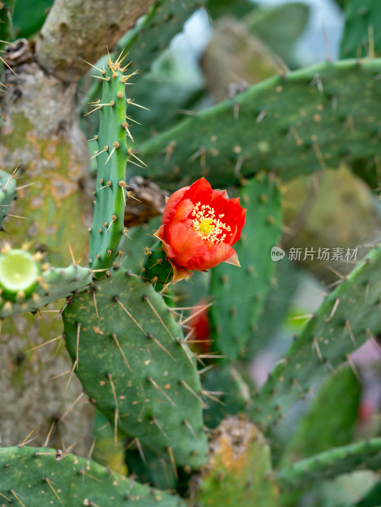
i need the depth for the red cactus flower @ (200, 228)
Along the camera's viewing axis, the red cactus flower @ (200, 228) is 41.8 centimeters out.
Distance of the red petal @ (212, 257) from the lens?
Seen from the camera, the red petal @ (212, 257) lies at a depth of 40.9 centimeters.
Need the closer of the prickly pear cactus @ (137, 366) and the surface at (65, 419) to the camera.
In this photo, of the prickly pear cactus @ (137, 366) and the surface at (65, 419), the one closer to the camera is the prickly pear cactus @ (137, 366).
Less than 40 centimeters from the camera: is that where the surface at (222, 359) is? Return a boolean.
false
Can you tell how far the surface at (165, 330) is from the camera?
From the viewpoint of this photo, the surface at (165, 330) is 47.2 centimeters away.
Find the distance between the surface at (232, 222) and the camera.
The depth at the surface at (232, 222) is 42.6 centimeters.
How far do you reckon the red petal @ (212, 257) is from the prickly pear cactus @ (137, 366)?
The vector from the red petal @ (212, 257) to the prickly pear cactus @ (137, 366) has a length of 10.6 centimeters.
